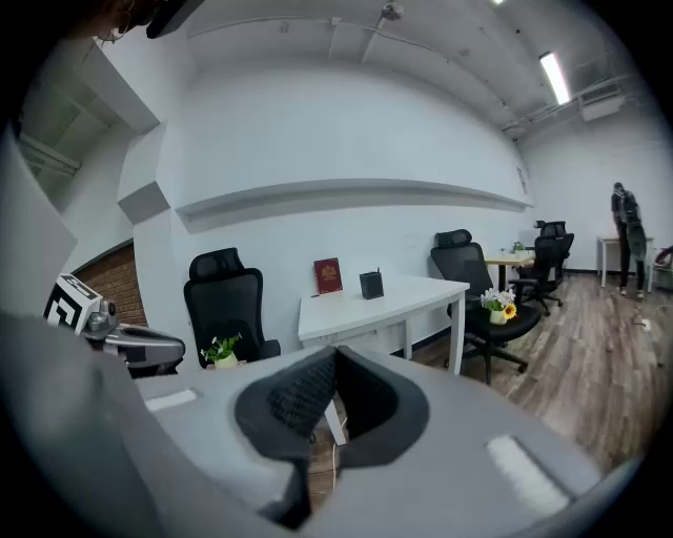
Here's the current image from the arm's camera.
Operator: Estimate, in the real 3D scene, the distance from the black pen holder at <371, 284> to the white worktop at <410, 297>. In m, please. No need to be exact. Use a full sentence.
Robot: The straight-line distance between the black pen holder at <371, 284> and the white worktop at <410, 297> is 0.19 metres.
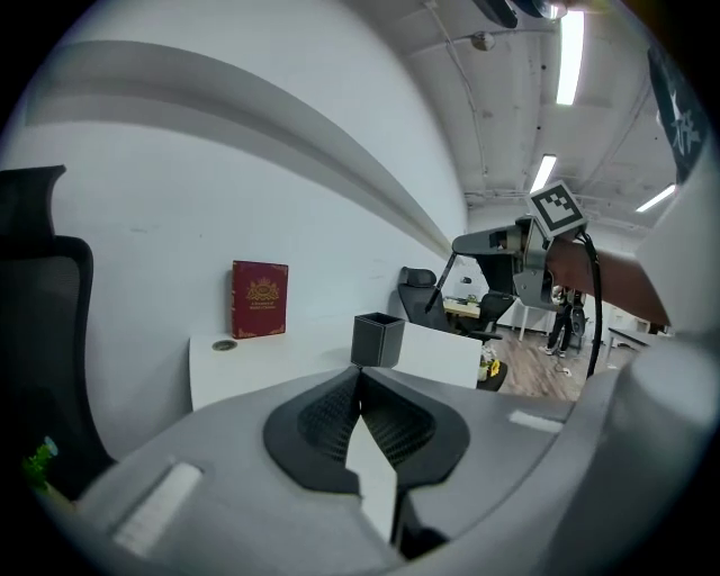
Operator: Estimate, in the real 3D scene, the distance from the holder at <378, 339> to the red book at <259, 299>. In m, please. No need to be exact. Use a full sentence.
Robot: The straight-line distance between the holder at <378, 339> and the red book at <259, 299> is 0.36 metres.
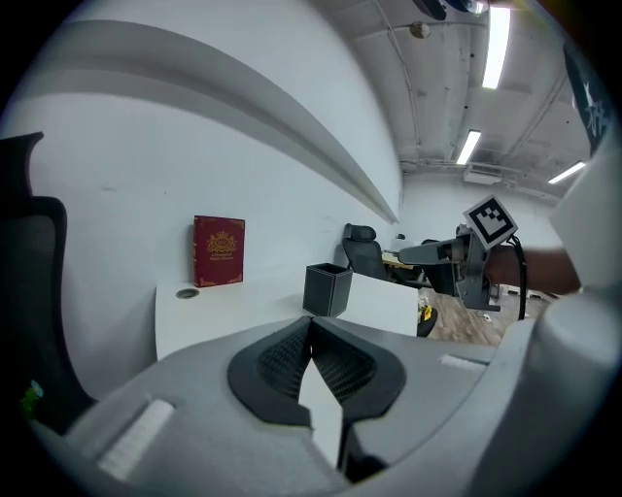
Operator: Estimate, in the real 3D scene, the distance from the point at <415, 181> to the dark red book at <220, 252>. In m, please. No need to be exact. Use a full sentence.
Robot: The straight-line distance between the point at <415, 181> and the dark red book at <220, 252> is 5.28 metres.
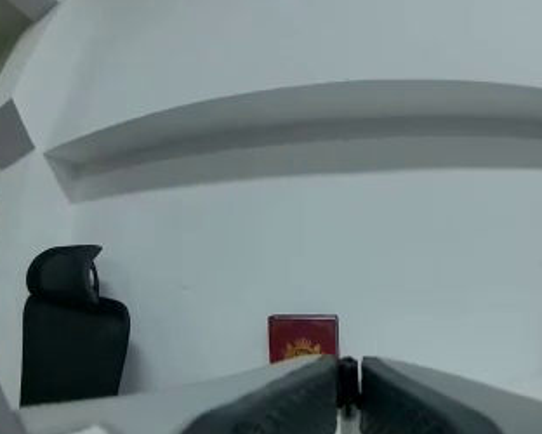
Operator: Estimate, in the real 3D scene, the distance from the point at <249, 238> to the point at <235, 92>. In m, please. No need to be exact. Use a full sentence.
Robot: The straight-line distance between the point at <249, 238> and the point at <235, 92> is 0.36 metres.
